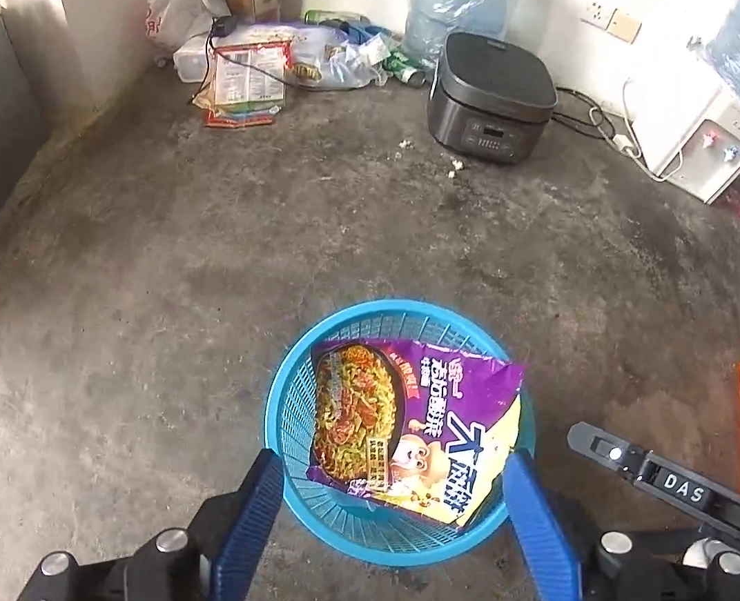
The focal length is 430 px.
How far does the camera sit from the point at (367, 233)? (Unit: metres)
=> Roughly 0.724 metres from the viewpoint.
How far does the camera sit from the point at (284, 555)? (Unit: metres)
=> Roughly 0.467 metres from the viewpoint.
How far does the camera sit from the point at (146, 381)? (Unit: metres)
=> Roughly 0.559 metres from the viewpoint.
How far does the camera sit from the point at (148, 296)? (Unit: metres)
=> Roughly 0.627 metres from the viewpoint.
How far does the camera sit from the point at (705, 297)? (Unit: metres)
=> Roughly 0.777 metres from the viewpoint.
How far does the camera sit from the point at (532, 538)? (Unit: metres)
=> Roughly 0.084 metres from the viewpoint.
